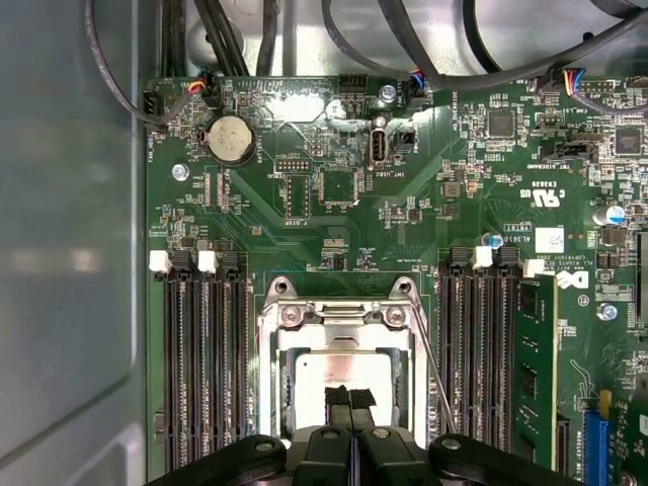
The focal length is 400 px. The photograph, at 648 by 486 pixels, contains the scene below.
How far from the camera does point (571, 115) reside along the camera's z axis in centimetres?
18.1

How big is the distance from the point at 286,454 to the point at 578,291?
15.2 cm

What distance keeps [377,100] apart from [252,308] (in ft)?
0.362

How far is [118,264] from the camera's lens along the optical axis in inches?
6.54

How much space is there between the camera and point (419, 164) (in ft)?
0.598

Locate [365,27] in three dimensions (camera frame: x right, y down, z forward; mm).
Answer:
(20, -109, 196)

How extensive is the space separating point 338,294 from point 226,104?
101mm

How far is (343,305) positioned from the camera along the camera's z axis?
17.7 cm

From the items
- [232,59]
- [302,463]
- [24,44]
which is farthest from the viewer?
[232,59]

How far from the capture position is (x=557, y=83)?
0.555 feet

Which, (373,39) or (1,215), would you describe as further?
(373,39)

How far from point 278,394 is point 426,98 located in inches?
5.92

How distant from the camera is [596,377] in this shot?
182 millimetres

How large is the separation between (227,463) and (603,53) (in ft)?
0.780

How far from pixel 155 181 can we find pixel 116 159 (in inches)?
0.85

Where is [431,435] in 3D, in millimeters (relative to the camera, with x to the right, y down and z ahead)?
(49, 86, 182)

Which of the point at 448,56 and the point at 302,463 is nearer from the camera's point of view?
the point at 302,463

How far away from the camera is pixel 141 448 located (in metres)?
0.183

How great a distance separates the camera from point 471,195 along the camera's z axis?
0.182 m

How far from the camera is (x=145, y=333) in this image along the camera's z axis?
18.1 cm

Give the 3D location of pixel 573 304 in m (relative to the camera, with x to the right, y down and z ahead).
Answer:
(0.114, 0.026, 0.182)

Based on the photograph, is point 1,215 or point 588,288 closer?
point 1,215

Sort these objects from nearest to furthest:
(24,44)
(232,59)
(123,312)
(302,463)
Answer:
1. (302,463)
2. (24,44)
3. (123,312)
4. (232,59)
